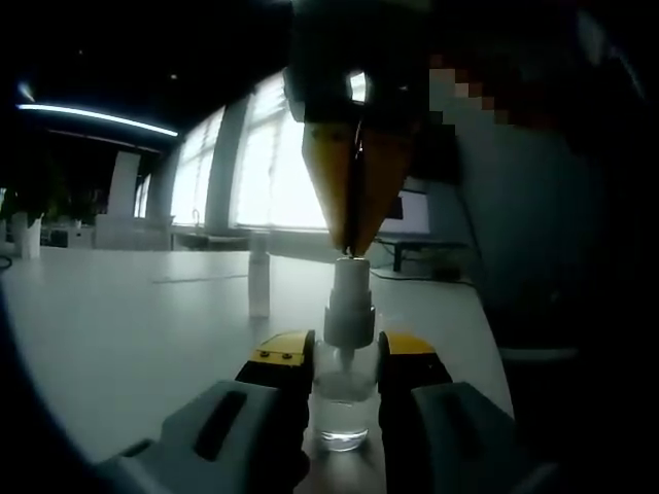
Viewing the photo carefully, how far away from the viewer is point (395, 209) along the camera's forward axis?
3.247 ft

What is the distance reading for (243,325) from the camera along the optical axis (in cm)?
25.2

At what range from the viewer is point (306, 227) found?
163.4 cm

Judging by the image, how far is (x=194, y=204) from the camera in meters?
2.699

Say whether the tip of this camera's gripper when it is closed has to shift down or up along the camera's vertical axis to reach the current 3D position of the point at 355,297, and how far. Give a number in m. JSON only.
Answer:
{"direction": "up", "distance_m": 0.024}

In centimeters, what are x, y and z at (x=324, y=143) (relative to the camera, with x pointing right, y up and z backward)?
(-0.5, 4.1, -9.0)

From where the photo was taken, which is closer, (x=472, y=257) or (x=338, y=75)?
(x=338, y=75)

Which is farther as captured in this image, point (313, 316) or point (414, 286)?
point (414, 286)

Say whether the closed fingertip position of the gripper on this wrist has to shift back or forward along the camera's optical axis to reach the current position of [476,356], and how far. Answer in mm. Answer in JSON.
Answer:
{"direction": "forward", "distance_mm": 48}

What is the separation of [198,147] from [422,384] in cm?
386.5

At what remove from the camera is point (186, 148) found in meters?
3.101

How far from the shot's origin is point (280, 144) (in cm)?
185.2

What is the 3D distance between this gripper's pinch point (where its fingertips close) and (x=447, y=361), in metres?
0.146

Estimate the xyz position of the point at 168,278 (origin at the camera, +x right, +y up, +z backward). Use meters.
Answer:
(-0.409, -0.101, -0.418)

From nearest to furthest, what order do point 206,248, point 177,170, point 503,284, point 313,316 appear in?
point 313,316
point 503,284
point 206,248
point 177,170

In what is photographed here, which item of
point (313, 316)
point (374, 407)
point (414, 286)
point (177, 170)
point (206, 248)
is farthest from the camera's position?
point (177, 170)

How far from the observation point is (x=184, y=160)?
3.080 m

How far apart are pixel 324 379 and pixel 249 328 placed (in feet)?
0.650

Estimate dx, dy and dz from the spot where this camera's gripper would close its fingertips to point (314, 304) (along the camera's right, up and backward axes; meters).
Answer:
(-0.035, -0.068, -0.252)

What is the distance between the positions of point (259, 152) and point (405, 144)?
2.215 meters

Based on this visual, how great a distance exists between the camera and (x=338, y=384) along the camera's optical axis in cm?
8.3

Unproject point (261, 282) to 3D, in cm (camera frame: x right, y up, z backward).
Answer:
(-10.3, -6.2, -28.7)

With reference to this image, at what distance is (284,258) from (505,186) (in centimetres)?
115.8

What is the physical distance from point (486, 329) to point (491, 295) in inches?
34.18

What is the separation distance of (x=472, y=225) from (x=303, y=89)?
1.098 meters

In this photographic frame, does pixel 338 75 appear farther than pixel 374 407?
No

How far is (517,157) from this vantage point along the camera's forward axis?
782 millimetres
